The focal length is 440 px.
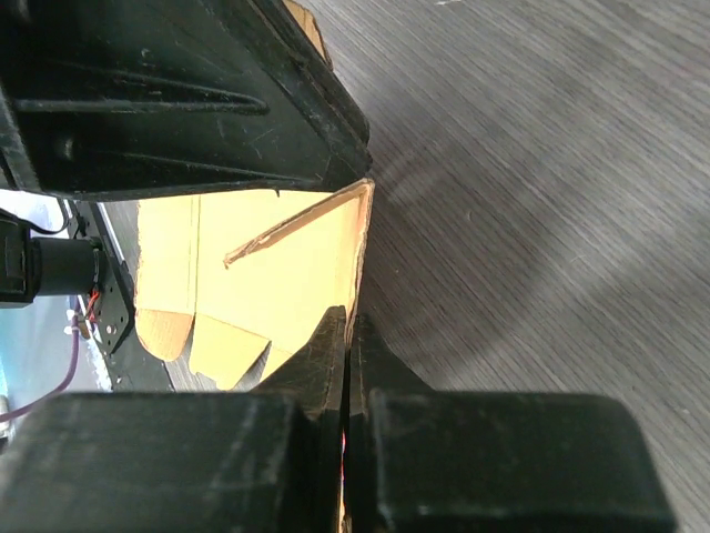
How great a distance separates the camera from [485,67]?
8.42 inches

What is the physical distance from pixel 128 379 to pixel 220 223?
255 mm

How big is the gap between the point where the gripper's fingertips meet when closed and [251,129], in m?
0.071

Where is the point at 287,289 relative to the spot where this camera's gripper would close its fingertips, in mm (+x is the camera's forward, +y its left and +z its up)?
(125, 41, 3)

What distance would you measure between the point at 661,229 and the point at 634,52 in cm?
7.3

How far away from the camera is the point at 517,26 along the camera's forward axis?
20.4 centimetres

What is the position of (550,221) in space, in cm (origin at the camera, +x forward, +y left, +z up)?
(19.4, -8.7, 2.0)

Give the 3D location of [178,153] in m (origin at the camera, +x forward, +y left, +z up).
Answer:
(0.109, 0.045, 0.028)

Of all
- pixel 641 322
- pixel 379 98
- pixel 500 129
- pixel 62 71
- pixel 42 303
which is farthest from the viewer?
pixel 42 303

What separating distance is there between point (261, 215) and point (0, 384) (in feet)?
2.487

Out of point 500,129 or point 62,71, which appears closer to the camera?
point 62,71

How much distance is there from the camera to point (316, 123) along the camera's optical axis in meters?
0.106

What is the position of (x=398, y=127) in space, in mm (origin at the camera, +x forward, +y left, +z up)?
(246, -24, 79)

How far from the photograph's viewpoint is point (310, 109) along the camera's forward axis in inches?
4.04

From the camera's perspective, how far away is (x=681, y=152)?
0.164 meters

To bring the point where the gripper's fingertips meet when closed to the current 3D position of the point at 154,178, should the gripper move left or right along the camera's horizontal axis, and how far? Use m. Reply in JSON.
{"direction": "left", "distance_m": 0.047}

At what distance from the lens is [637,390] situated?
172 mm

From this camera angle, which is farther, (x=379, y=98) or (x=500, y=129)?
(x=379, y=98)

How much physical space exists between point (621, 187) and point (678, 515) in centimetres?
12.8

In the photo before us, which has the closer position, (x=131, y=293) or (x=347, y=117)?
(x=347, y=117)

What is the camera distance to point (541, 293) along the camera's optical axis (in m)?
0.196

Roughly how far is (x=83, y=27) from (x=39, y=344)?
70.2 cm

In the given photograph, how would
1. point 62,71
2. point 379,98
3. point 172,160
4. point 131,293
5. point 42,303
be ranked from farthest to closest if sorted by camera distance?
point 42,303
point 131,293
point 379,98
point 172,160
point 62,71

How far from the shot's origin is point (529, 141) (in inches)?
7.87

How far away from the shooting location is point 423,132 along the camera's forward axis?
236 mm

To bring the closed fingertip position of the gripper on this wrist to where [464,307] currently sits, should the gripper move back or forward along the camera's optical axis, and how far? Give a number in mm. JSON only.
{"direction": "forward", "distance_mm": 70}
